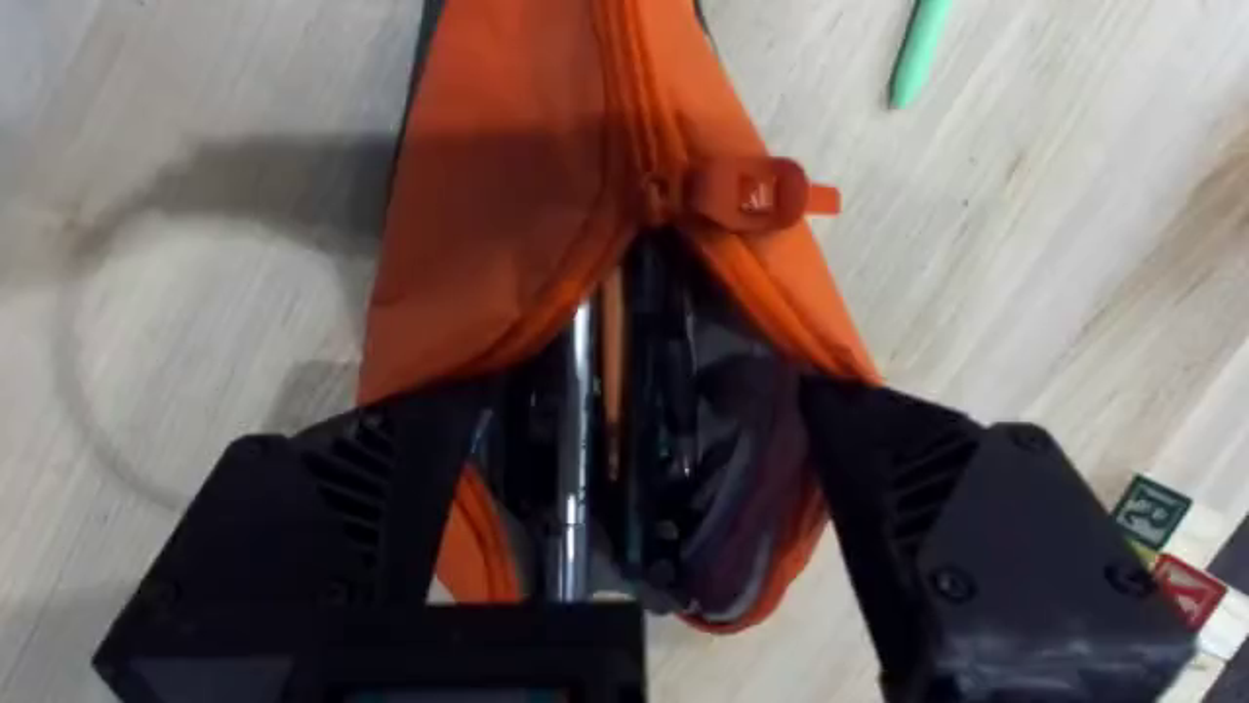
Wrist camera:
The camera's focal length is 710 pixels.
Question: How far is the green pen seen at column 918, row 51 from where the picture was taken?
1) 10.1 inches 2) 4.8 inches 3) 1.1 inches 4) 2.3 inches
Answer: 1

